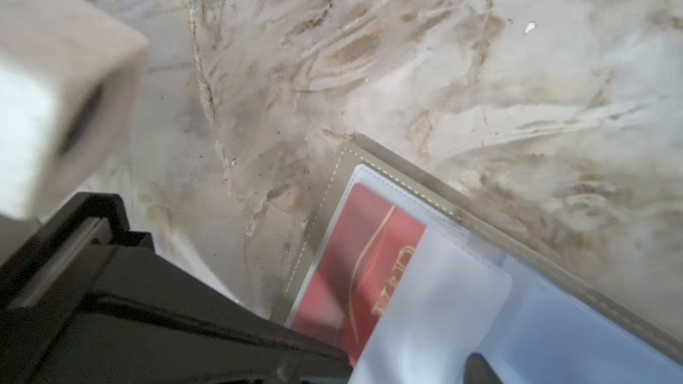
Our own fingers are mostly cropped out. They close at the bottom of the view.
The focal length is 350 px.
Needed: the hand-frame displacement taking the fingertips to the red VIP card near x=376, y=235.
left: 0.0 cm; up: 0.6 cm; forward: 5.1 cm
